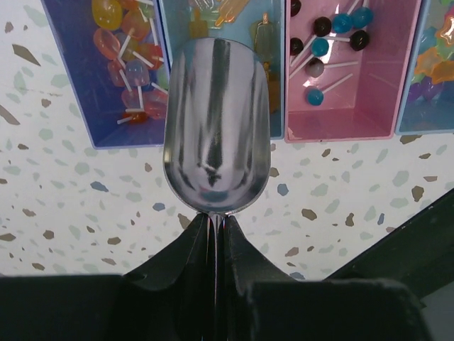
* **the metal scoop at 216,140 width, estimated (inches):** 2.0
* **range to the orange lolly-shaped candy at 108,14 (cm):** 20.7
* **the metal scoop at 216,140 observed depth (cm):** 12.9
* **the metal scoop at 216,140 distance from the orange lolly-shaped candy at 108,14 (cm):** 15.7
